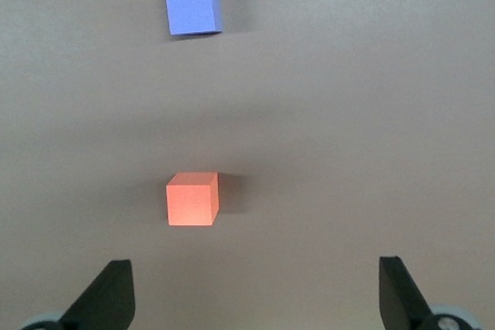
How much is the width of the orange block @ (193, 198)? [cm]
7.5 cm
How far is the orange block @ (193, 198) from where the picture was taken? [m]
0.583 m
